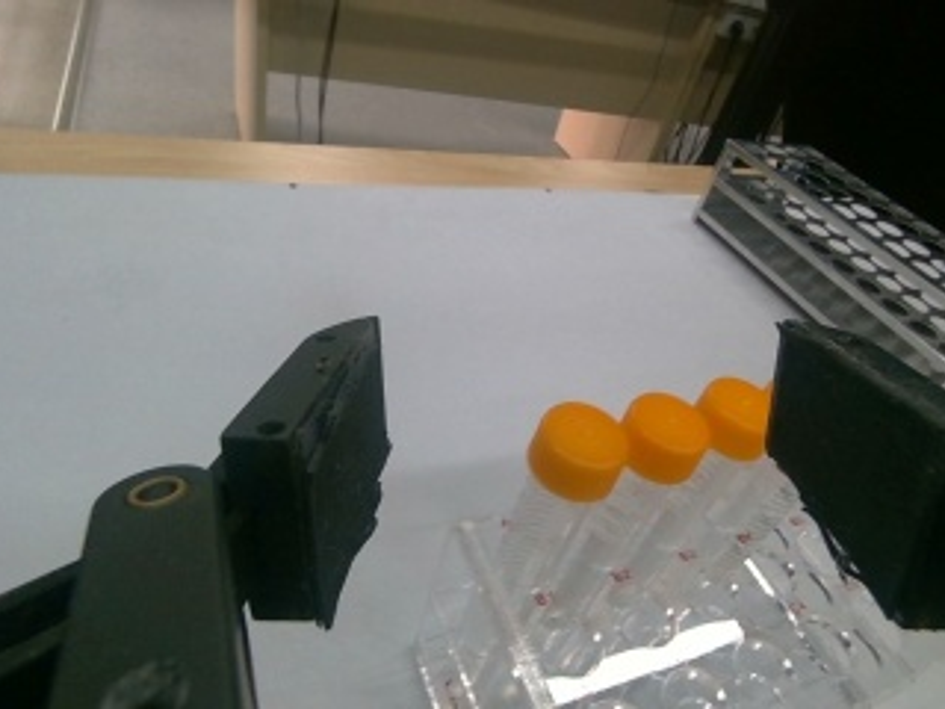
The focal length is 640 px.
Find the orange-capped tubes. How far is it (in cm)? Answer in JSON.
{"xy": [577, 450], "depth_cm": 13.8}
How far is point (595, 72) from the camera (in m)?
1.733
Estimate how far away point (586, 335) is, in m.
0.384
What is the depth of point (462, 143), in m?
2.266
